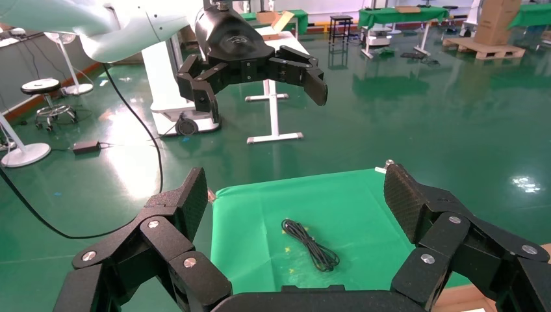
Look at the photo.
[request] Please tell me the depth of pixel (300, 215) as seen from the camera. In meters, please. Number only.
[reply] 0.822
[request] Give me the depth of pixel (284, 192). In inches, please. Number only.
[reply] 36.0
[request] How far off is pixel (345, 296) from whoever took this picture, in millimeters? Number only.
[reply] 68
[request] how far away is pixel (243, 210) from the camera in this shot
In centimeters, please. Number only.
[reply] 84.8
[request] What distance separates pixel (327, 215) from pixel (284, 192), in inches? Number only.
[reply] 6.5
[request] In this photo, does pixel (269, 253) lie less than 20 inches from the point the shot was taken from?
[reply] no
